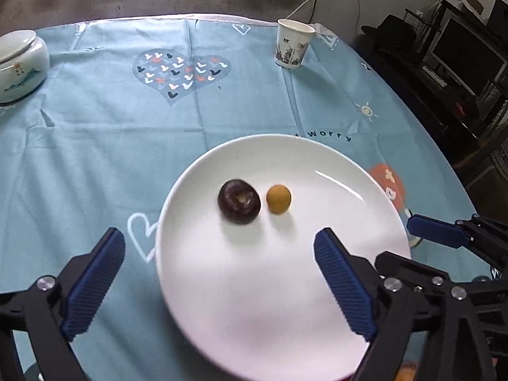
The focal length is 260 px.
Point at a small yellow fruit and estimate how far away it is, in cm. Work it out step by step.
Location: (278, 199)
Edge pixels: (274, 184), (283, 213)
Size in pixels = √((283 - 274)² + (213 - 184)²) = 30 px
Real size ≈ 3.1 cm
Distance from the camera = focal length × real size / size in pixels = 260 × 3.1 / 30 = 26.9 cm
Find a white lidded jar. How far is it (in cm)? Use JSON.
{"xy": [13, 66], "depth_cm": 28.3}
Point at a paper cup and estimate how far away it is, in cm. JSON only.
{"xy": [293, 44], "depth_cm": 42.9}
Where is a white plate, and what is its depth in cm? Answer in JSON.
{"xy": [261, 305], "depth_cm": 19.7}
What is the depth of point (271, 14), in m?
1.021
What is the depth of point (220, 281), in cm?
20.7
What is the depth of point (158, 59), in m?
0.426
